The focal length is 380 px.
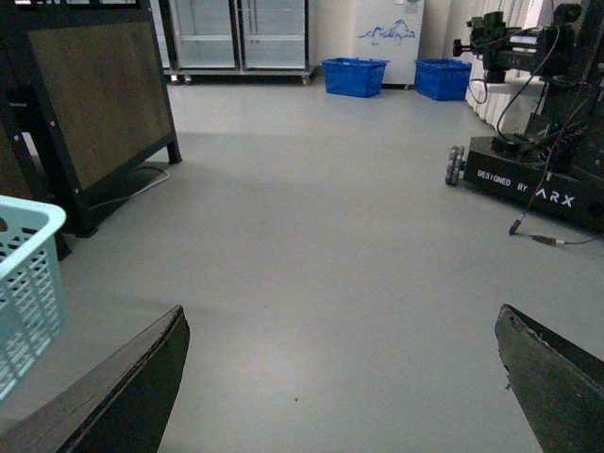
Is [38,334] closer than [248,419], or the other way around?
[38,334]

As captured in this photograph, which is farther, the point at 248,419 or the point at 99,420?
the point at 248,419

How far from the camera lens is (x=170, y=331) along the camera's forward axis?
0.088 m

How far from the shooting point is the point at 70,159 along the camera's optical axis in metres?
1.065

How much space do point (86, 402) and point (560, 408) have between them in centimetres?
9.3

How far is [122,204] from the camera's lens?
139.1 cm

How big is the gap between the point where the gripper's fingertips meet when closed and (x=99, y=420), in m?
0.057

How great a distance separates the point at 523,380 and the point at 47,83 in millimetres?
1232

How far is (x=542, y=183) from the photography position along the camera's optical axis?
1190 mm

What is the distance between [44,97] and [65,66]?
5.11 inches

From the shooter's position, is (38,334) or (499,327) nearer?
(499,327)

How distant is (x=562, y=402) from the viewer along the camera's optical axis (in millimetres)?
77

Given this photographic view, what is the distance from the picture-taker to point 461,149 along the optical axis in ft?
4.839

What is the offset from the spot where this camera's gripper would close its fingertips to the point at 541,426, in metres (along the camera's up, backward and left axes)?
(-0.021, 0.017, -0.046)

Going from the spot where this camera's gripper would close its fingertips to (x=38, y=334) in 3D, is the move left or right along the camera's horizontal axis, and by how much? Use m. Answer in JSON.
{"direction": "left", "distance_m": 0.343}

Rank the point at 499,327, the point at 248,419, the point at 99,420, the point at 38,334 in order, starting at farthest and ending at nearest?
the point at 248,419 → the point at 38,334 → the point at 499,327 → the point at 99,420

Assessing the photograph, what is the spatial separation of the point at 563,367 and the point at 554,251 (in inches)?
47.62

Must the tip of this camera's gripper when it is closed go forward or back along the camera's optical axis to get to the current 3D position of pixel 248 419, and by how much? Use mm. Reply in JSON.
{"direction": "forward", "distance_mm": 559}

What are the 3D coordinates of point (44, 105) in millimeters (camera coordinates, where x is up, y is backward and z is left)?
(330, -977, 677)

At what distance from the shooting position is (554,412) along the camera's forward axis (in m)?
0.079

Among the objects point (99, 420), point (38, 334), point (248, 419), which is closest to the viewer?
point (99, 420)

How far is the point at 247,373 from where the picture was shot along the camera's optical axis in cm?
74.3

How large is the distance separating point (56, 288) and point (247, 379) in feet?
1.260

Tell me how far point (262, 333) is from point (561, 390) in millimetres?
794

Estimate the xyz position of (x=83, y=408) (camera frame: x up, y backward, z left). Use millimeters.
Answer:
(-31, -65, 38)

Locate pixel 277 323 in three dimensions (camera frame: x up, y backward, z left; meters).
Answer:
(-0.211, -0.861, 0.056)

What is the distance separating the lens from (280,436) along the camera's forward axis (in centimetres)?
63.1
